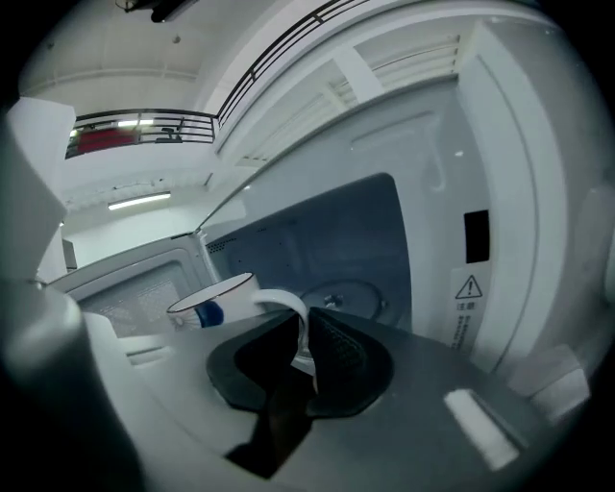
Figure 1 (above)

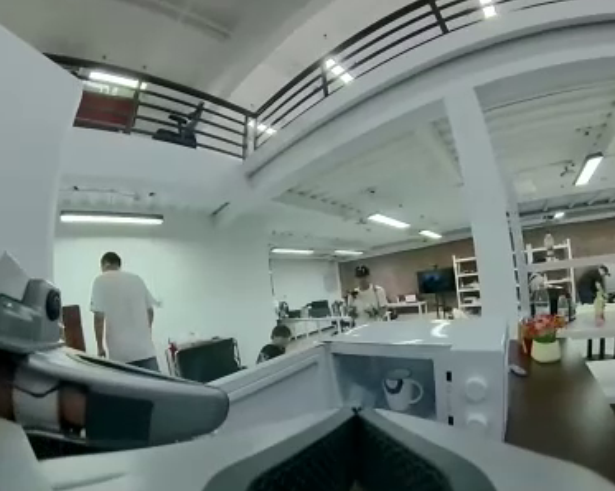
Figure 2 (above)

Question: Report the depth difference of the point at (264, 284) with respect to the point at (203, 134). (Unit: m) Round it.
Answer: 1.4 m.

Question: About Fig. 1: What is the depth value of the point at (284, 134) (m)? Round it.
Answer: 2.2 m.

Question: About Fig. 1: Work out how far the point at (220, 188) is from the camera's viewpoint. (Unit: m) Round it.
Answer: 3.3 m.

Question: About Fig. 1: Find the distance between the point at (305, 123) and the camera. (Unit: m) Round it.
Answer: 2.0 m.

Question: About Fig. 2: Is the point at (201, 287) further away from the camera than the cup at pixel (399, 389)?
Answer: Yes.

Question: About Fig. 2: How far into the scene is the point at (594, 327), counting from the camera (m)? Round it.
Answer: 0.7 m.

